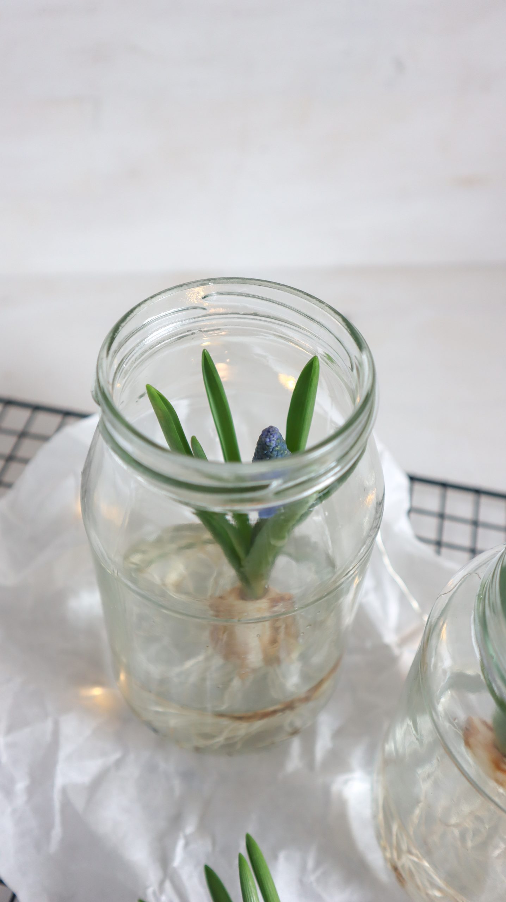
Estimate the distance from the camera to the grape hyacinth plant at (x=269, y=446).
30cm.
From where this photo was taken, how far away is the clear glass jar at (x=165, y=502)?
34cm.
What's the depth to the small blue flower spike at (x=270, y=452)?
30cm.
